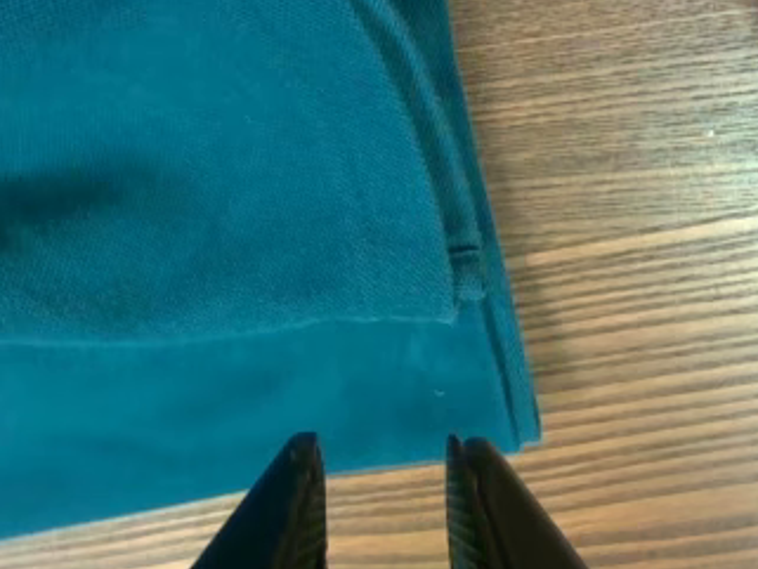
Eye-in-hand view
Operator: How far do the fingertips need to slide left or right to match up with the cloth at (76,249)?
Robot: left 7.5 cm
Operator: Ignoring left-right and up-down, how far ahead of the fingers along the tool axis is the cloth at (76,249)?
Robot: 8.1 cm
